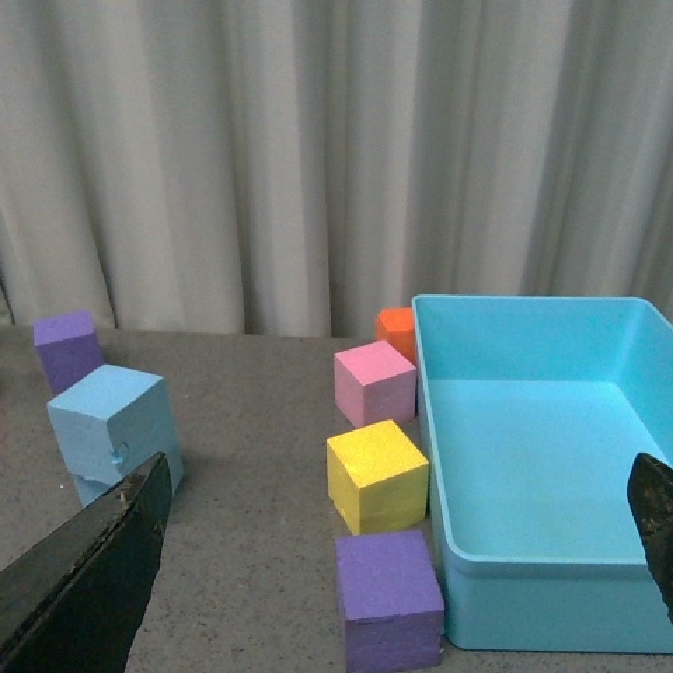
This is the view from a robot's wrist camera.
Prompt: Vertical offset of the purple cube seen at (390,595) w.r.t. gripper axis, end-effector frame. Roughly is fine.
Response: 22 centimeters down

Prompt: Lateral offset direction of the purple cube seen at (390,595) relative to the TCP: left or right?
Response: Right

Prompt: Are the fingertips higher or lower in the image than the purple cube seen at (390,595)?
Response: Higher

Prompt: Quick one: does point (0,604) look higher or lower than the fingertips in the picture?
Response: Lower

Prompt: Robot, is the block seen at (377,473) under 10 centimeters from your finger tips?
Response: No

